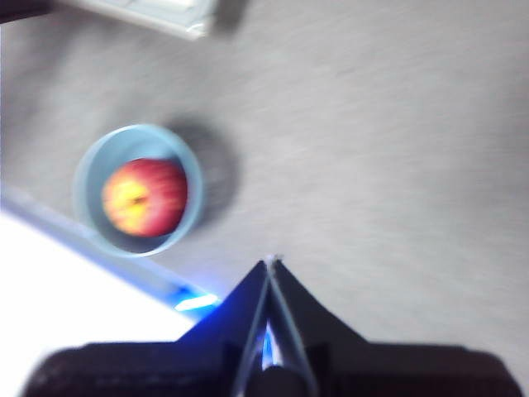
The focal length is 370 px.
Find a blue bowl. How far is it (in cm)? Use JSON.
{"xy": [131, 142], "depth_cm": 36.9}
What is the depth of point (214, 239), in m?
0.376
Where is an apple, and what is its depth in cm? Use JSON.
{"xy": [144, 194], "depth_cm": 32.7}
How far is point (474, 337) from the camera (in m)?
0.310
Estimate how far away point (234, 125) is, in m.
0.380
